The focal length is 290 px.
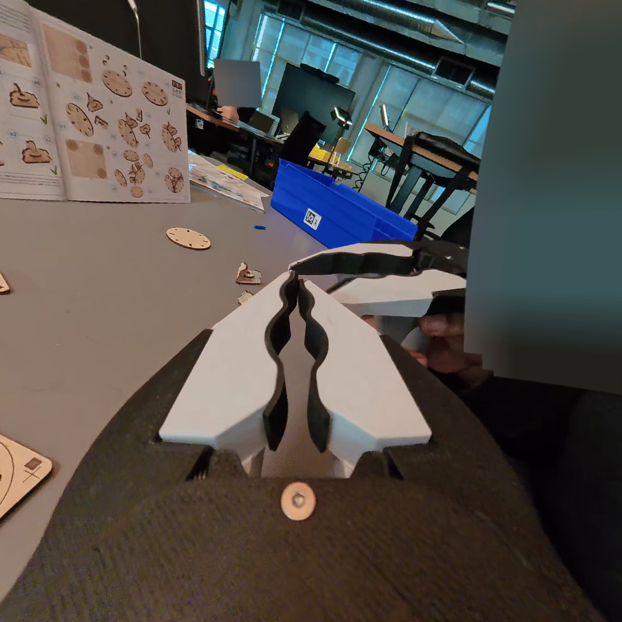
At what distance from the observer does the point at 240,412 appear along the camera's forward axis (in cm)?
6.9

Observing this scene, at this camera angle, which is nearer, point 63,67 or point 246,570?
point 246,570

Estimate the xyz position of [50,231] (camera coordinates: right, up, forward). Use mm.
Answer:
(-244, 75, 261)

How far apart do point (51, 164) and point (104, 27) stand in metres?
0.178

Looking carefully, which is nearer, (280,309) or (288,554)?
(288,554)

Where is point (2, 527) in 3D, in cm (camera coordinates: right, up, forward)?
(-11.9, -8.3, 10.8)

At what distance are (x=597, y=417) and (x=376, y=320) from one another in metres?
0.180

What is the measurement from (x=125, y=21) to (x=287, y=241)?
34.4 centimetres

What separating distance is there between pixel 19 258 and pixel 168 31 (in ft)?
1.272

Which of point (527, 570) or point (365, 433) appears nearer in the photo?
point (527, 570)

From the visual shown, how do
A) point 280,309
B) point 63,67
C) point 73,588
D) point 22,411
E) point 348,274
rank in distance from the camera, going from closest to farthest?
point 73,588
point 280,309
point 22,411
point 348,274
point 63,67

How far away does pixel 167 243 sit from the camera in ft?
1.085

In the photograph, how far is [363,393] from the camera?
0.248 feet

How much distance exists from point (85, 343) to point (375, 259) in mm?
204

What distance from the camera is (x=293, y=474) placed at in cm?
17.6

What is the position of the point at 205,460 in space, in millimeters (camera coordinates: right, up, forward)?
(-22, -32, 61)

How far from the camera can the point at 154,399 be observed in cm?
7.2

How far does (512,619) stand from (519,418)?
0.866ft

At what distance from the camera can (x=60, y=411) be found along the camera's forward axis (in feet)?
0.485

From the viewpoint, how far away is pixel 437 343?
0.766 feet

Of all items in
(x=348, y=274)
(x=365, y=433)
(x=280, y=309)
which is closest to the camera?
(x=365, y=433)

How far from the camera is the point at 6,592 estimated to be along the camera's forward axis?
0.098 metres

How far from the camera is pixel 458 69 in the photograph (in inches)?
192.97
